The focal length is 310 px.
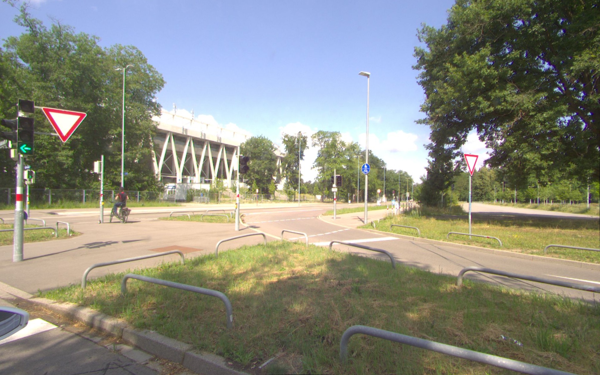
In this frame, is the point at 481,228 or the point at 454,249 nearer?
the point at 454,249

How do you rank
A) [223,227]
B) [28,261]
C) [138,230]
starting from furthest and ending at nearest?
[223,227] → [138,230] → [28,261]

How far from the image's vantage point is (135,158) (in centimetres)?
4975

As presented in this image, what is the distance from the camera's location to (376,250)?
8.95m

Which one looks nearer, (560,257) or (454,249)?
(560,257)

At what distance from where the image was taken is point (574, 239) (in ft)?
36.9

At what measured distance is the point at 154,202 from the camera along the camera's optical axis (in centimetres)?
4645

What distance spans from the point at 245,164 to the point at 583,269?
11063 millimetres

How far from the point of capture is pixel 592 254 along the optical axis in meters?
8.31

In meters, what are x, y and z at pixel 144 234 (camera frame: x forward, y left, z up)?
(11.09, 5.63, -1.44)

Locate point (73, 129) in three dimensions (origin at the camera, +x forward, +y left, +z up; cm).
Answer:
(739, 546, 147)

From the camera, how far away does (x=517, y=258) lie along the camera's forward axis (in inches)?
337

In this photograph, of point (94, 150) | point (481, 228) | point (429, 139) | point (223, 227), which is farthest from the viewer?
point (94, 150)

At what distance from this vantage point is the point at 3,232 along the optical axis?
34.2 ft

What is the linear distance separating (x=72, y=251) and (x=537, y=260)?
12209mm

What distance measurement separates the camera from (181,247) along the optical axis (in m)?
8.69

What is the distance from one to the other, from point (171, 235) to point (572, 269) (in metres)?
11.8

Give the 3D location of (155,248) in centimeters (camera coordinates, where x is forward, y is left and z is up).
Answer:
(851, 402, -148)

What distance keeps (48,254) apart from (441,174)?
104 ft

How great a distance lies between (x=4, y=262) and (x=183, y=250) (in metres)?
3.63

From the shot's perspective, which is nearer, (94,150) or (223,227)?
(223,227)

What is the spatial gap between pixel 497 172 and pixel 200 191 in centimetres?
5329

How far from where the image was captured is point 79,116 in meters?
7.44
